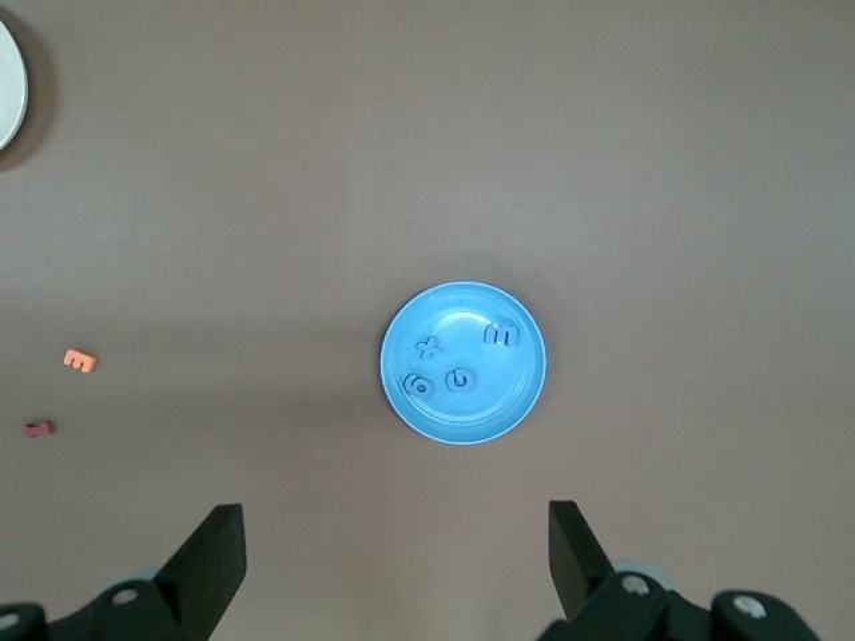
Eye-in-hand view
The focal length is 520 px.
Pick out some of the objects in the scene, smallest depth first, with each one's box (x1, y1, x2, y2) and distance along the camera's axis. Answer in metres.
orange letter: [64, 349, 98, 373]; 0.627 m
blue plate: [381, 282, 546, 445]; 0.637 m

